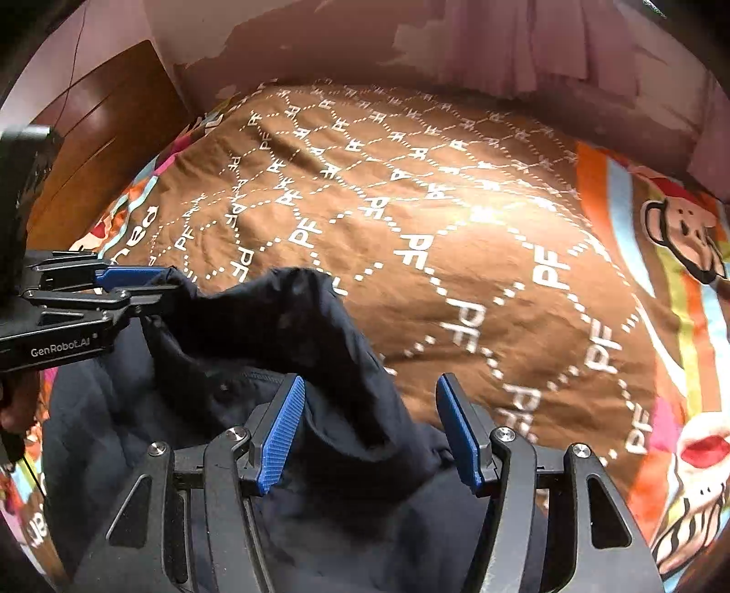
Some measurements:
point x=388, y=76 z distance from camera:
54 cm.
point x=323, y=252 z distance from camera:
26 cm.
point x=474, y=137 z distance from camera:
40 cm.
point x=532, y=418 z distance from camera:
16 cm.
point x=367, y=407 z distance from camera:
14 cm.
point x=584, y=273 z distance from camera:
17 cm.
